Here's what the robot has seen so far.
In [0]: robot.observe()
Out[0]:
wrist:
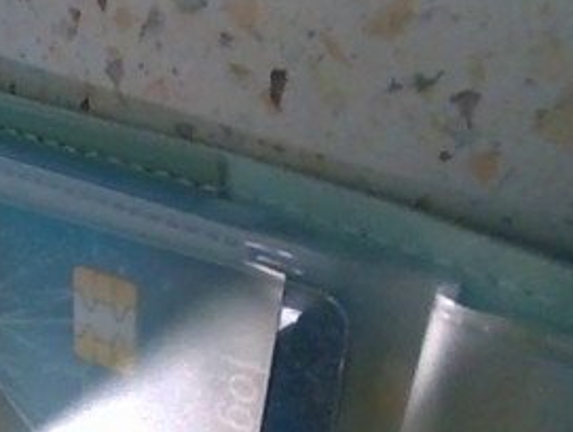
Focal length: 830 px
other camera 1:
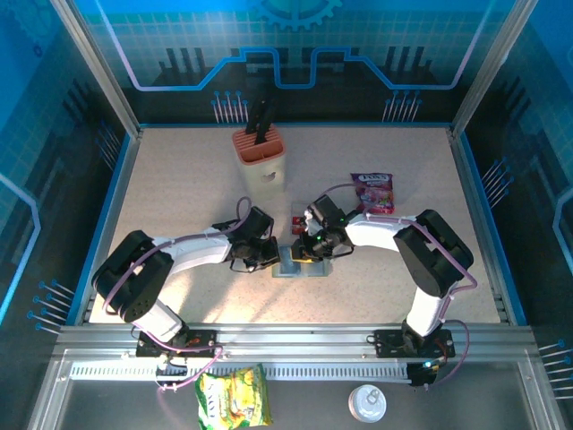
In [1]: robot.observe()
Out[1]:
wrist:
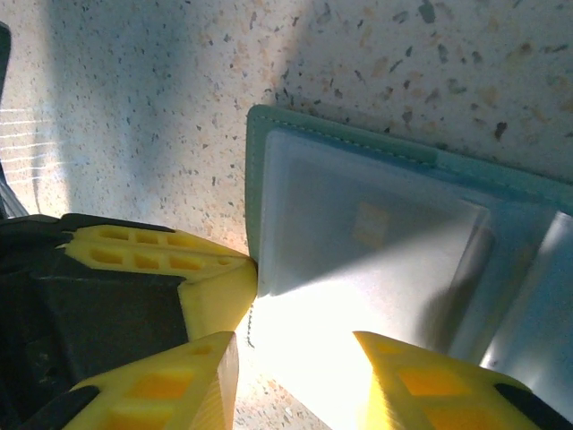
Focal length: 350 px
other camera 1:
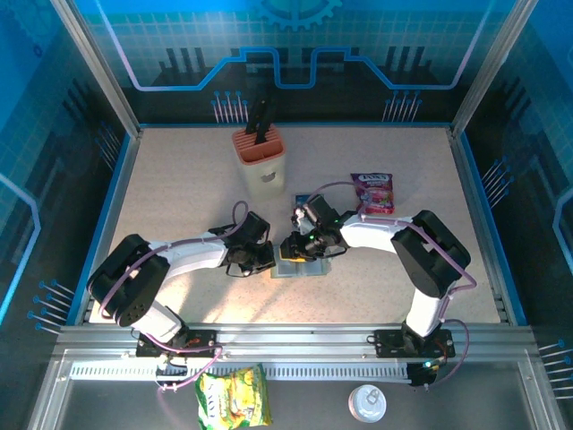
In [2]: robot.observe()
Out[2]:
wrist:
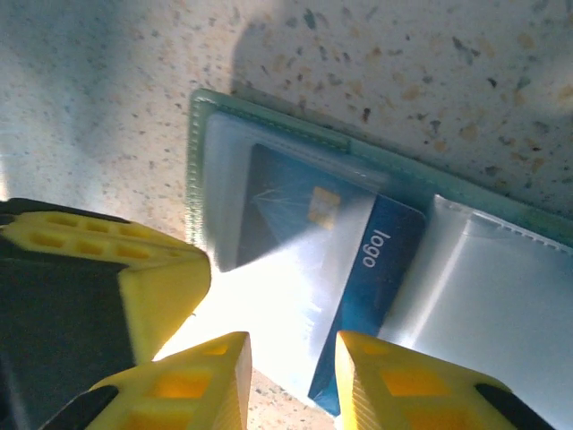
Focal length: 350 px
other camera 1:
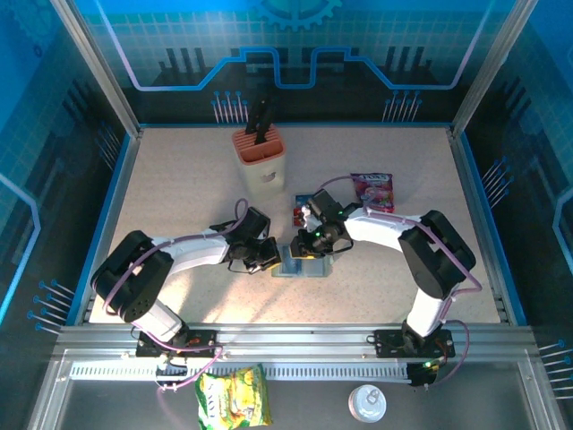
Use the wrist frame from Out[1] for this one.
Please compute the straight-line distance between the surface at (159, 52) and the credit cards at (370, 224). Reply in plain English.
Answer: I'd say 11.7 cm.
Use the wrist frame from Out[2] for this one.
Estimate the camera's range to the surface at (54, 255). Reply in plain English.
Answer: Roughly 9.3 cm.
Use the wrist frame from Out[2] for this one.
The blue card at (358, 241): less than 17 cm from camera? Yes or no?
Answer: Yes
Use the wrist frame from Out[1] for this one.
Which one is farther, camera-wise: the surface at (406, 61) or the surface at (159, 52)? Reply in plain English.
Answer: The surface at (159, 52) is further away.
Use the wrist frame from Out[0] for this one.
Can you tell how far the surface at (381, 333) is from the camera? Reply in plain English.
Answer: That's 7.5 cm.
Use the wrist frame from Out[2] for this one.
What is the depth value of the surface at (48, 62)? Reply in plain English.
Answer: That's 18.1 cm.
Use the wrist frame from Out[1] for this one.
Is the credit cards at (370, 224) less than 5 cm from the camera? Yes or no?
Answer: No
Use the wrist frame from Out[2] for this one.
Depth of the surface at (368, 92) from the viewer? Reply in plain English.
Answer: Roughly 9.0 cm from the viewpoint.
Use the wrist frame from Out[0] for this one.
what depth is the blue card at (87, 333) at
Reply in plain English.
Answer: 9.0 cm, roughly.
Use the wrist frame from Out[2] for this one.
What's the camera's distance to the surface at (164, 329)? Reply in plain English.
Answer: Roughly 11.2 cm.
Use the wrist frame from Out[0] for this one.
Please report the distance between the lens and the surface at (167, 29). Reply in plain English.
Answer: About 8.6 cm.
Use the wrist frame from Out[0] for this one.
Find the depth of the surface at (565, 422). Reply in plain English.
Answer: About 7.0 cm.
